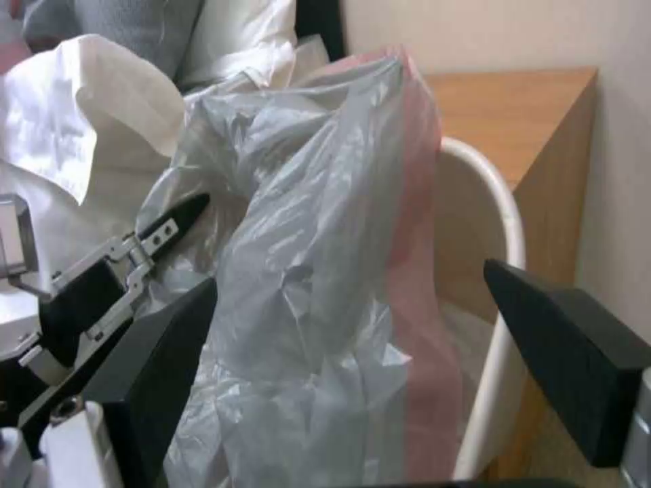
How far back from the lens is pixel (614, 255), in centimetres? 54.7 cm
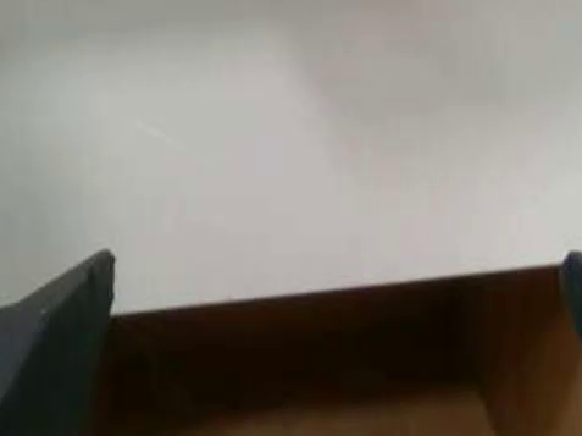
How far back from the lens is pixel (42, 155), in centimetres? 27.0 cm
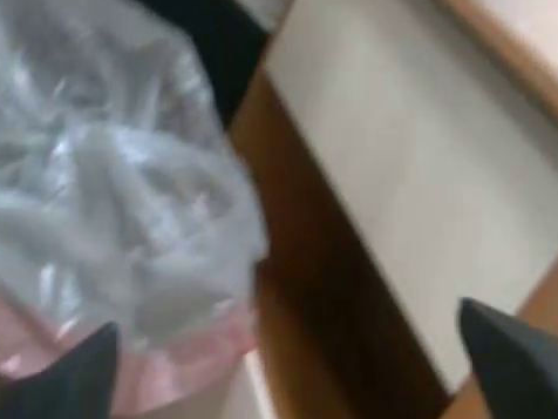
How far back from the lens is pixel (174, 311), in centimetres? 29.4 cm
